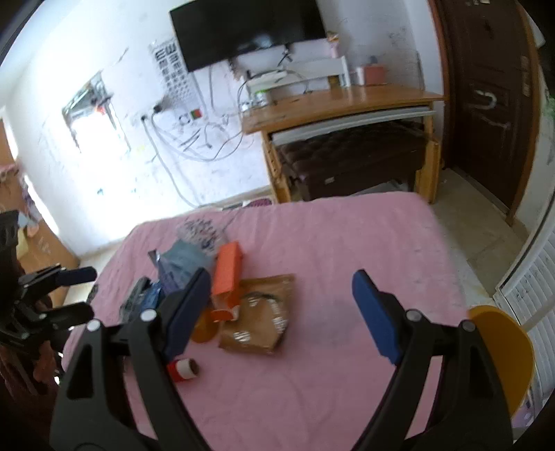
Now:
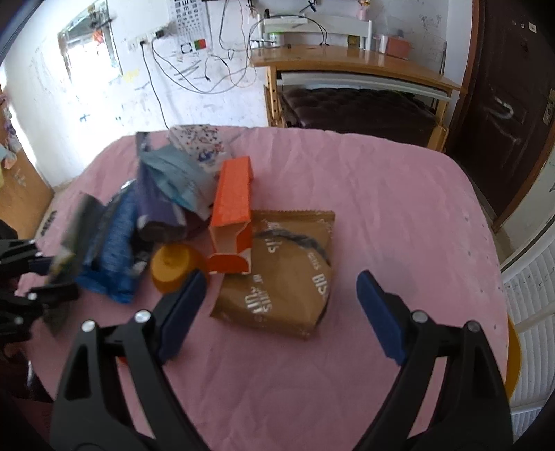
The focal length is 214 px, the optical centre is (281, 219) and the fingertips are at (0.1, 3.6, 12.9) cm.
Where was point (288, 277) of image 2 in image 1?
[259, 320]
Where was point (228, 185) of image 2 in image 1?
[222, 266]
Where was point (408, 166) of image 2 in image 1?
[364, 218]
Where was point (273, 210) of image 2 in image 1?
[254, 278]
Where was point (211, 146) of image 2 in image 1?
[209, 236]
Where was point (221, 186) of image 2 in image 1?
[217, 267]
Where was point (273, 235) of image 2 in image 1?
[254, 295]
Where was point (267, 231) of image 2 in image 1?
[250, 293]
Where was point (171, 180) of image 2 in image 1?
[187, 271]
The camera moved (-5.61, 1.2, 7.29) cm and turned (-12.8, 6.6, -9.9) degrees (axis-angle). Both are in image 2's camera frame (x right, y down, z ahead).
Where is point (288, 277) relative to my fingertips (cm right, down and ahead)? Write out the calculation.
Same point in image 1: (259, 320)
Lens distortion: too large to triangulate
Depth by eye ≈ 11.3 cm
Right of the camera = (x - centre x) · depth / focal length = (288 - 281) · 11.3 / 214 = 0.4 cm
Down from the camera = (y - centre y) · depth / focal length = (277 - 219) · 11.3 / 214 = 3.1 cm
From the fingertips = (right, down, depth) - fingertips = (0.4, 3.1, 11.3) - (0.1, 3.6, 12.9) = (0.3, -0.5, -1.6) cm
Would closing now pinch that exact spot? yes
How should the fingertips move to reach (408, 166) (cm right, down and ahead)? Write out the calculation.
Same point in image 1: (364, 218)
Lens distortion: too large to triangulate
Depth by eye ≈ 19.9 cm
Right of the camera ≈ 13.9 cm
Down from the camera ≈ -5.8 cm
From the fingertips = (right, down, depth) - fingertips = (13.9, -5.8, 19.9) - (0.1, 3.6, 12.9) = (13.8, -9.4, 7.0) cm
Would closing now pinch that exact spot? no
